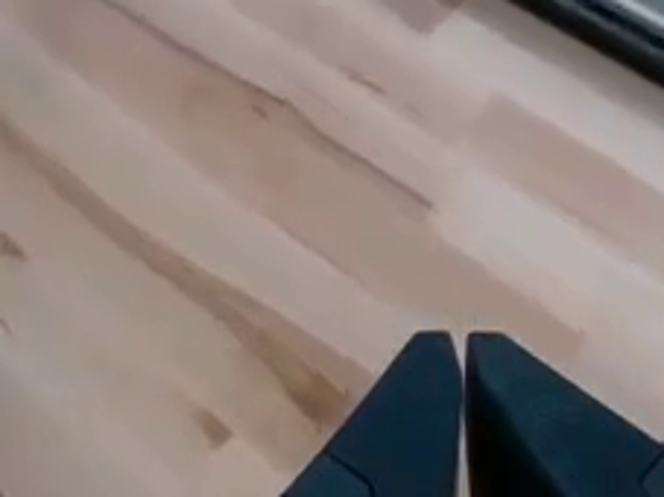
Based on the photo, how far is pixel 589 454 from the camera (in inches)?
2.94

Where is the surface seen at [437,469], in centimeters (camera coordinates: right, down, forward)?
(0.8, 1.7, 7.3)

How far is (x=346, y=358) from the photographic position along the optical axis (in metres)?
0.438

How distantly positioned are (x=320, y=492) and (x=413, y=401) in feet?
0.062

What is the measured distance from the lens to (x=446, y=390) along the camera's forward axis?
0.088m

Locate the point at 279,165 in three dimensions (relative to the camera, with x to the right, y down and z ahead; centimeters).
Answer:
(-2.6, -4.3, 49.0)

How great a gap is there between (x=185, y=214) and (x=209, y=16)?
0.423ft

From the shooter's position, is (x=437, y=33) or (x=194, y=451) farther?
(x=437, y=33)

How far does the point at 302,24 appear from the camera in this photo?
531 millimetres

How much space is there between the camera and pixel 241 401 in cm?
43.3

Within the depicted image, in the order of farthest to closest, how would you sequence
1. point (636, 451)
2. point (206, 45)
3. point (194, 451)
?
point (206, 45) → point (194, 451) → point (636, 451)

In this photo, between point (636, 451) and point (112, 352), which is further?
point (112, 352)

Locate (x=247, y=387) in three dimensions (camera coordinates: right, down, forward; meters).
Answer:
(-0.037, 0.063, 0.436)

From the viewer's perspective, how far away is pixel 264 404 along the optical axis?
0.432m

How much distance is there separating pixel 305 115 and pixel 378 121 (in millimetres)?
39

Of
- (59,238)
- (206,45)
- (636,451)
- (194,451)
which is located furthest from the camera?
(206,45)

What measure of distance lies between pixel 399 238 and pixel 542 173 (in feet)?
0.262

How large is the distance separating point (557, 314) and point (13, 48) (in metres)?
0.334

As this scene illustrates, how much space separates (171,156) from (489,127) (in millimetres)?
166

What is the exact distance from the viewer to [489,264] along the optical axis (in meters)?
0.452

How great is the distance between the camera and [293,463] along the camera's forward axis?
1.372 ft

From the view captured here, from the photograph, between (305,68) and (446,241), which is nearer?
(446,241)

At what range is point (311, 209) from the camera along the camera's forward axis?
476mm
